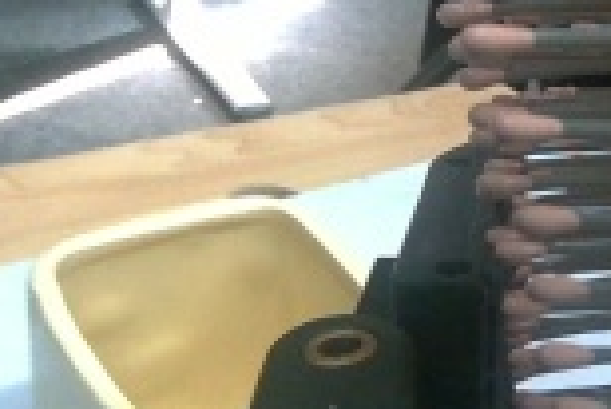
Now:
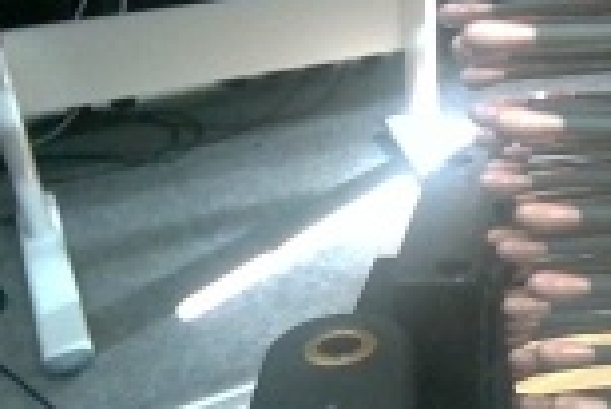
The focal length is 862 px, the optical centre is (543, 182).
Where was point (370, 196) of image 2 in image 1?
[119, 62]
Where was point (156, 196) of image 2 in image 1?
out of view
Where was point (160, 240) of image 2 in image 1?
out of view
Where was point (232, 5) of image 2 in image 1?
out of view
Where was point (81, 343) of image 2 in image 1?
out of view
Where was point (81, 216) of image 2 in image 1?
out of view
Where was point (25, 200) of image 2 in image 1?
out of view
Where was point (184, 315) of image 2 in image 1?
out of view
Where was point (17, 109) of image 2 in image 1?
out of view
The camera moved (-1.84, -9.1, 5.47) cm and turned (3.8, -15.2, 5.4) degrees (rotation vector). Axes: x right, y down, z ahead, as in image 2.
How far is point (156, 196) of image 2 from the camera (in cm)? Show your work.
Same point in image 1: out of view, so can't triangulate
Estimated depth ~ 169.2 cm
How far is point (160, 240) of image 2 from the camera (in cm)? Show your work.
Same point in image 1: out of view, so can't triangulate
Estimated depth ~ 157.0 cm
